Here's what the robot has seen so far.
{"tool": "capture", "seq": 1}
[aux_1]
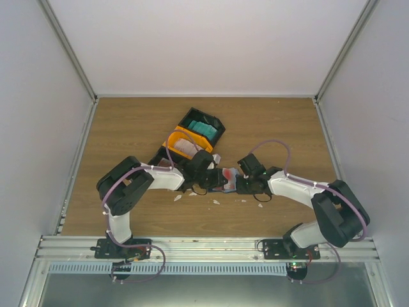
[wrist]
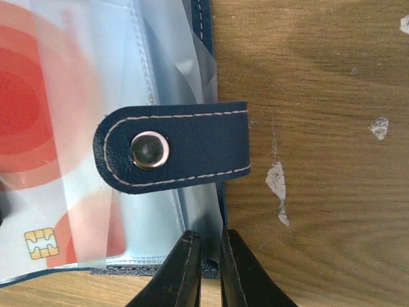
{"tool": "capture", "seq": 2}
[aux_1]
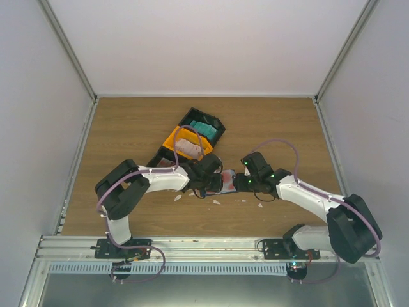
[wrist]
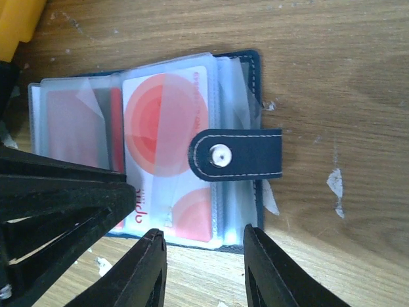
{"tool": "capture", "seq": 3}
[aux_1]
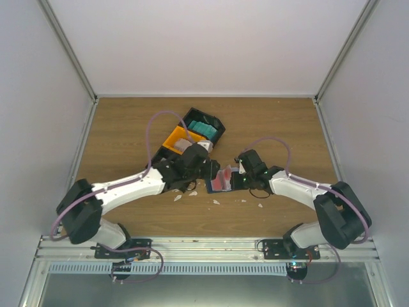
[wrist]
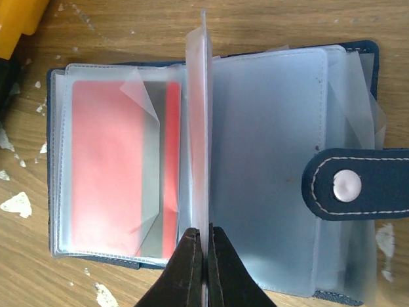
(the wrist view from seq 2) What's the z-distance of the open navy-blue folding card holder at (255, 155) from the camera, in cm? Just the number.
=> 11.0
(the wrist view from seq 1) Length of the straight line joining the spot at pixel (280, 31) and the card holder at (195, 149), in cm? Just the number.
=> 4.9
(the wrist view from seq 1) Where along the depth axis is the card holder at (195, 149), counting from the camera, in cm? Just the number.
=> 7.0
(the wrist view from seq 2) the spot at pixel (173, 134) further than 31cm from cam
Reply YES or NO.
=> NO
